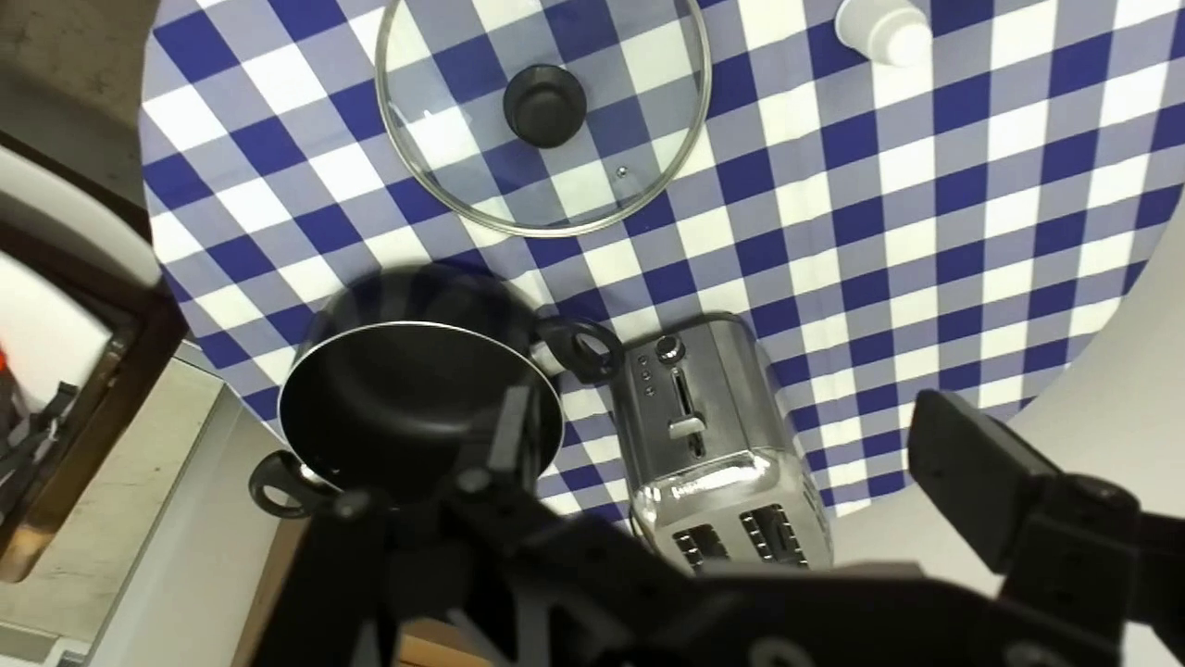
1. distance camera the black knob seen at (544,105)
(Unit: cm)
Somewhere near 45.6 cm.
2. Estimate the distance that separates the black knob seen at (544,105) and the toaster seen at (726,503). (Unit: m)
My estimate is 0.327 m.
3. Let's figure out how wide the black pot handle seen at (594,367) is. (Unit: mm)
About 69 mm across.
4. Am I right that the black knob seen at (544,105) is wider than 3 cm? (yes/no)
Yes
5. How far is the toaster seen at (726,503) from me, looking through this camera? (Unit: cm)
It's 53.3 cm away.
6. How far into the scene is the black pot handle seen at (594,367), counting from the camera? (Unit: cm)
It's 55.4 cm away.
